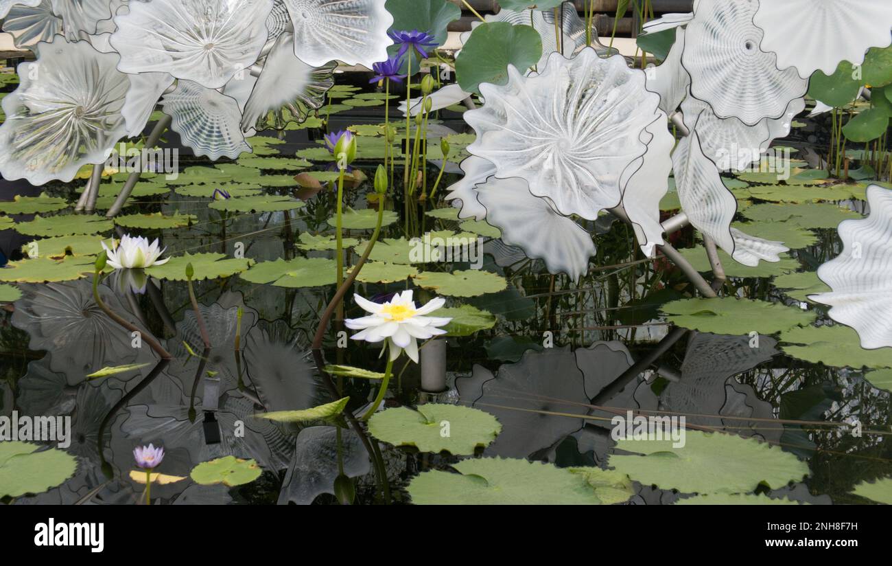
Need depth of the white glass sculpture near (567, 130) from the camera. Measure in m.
2.31

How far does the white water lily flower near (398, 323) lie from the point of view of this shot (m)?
1.88

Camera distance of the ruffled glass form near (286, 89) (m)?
2.73

